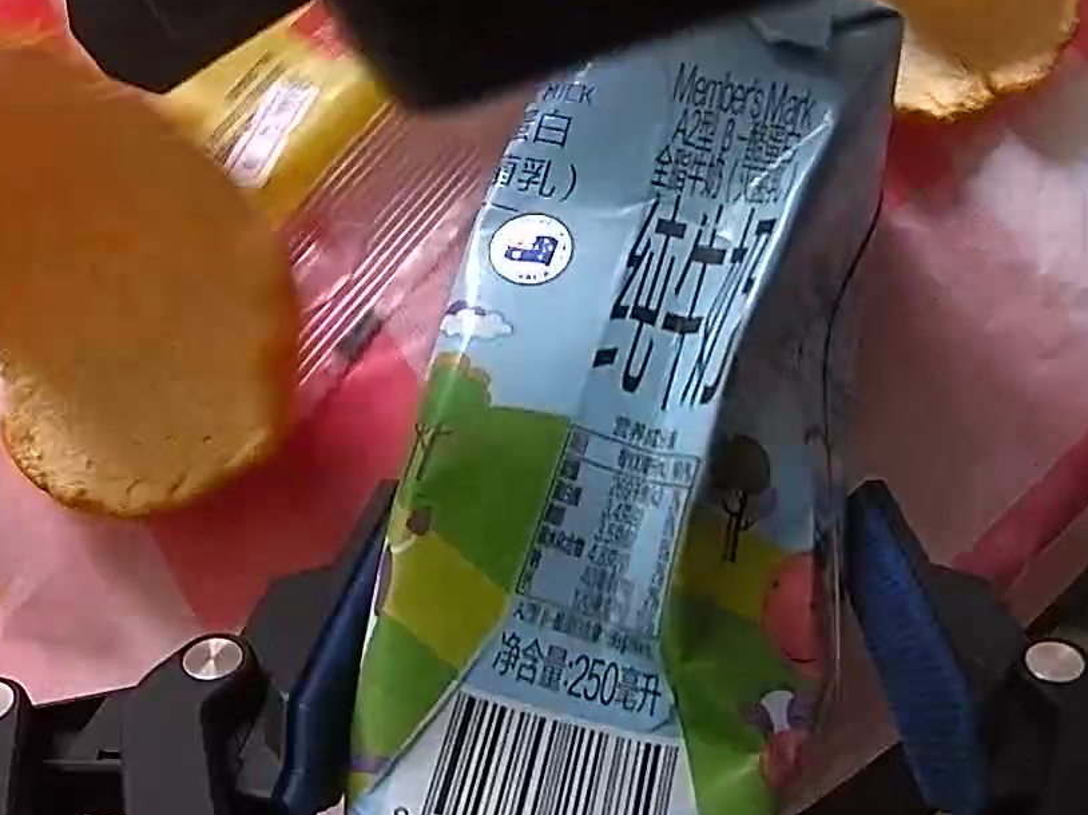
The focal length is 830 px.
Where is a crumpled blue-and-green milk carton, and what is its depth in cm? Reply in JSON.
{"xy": [632, 436], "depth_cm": 9.1}
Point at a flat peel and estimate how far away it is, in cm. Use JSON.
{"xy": [993, 35], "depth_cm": 16.4}
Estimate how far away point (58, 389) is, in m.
0.11
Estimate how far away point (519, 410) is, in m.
0.09
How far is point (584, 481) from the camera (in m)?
0.09
